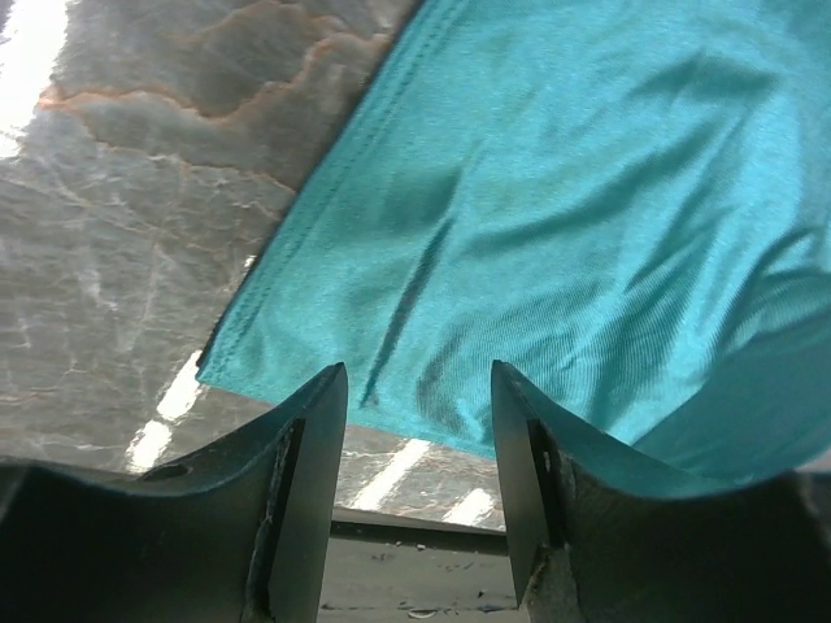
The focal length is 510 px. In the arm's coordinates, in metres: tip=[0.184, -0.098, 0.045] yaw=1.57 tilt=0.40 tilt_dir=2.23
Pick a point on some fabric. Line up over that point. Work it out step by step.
Fabric: pixel (575, 191)
Spot straight below the gripper: (381, 302)
Gap right in the image: about 0.072 m
Gap up in the image: about 0.033 m
Image right, in the arm's axes = (cos(yaw), sin(yaw)) = (cos(1.57), sin(1.57)) = (0.001, 1.000)
Image up, in the arm's axes = (-sin(yaw), cos(yaw)) = (-1.000, 0.001)
Move = gap right * image right + gap up * image up = 0.072 * (0.001, 1.000) + 0.033 * (-1.000, 0.001) = (-0.033, 0.072) m
Target = tip + move = (0.184, -0.098) + (-0.033, 0.072) = (0.151, -0.026) m
Distance to move = sqrt((-0.033)^2 + 0.072^2) = 0.079 m
Lined up before moving (within 0.02 m)? 0.079 >= 0.02, so no
